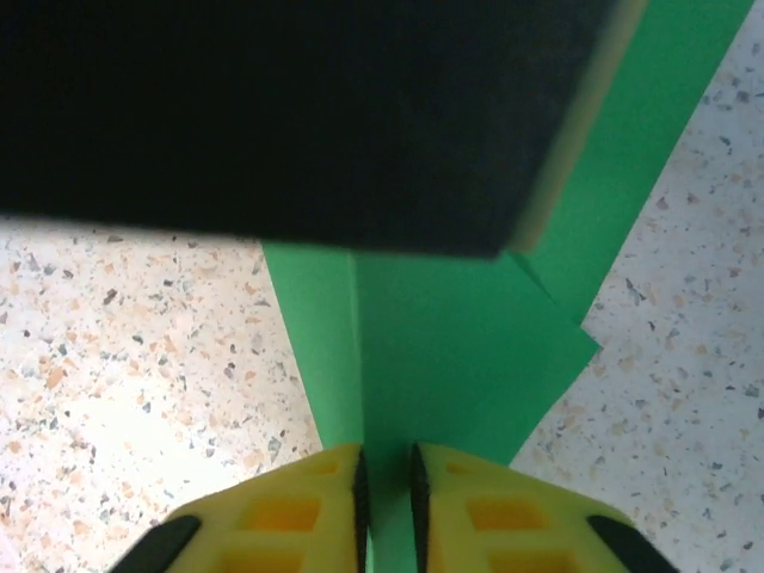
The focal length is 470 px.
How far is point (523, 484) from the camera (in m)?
0.071
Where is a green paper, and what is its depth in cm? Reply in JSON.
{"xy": [677, 48], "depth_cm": 11.2}
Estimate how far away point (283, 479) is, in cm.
7.4
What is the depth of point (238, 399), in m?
0.115
